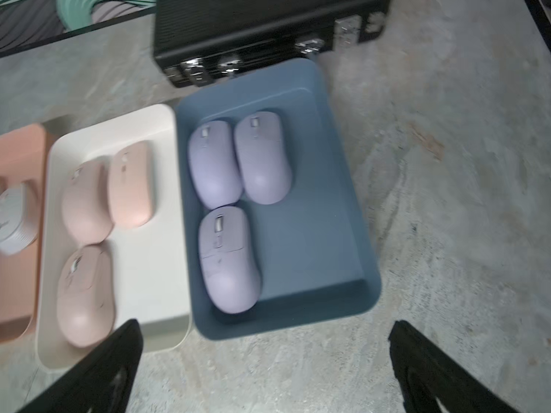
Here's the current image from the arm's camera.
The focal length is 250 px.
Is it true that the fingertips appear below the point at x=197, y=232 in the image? yes
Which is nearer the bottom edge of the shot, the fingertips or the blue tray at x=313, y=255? the fingertips
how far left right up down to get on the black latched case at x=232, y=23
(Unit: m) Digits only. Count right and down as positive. [-0.04, -0.13]
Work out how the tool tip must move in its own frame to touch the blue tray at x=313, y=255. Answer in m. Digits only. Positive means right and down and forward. [0.06, 0.09, 0.16]
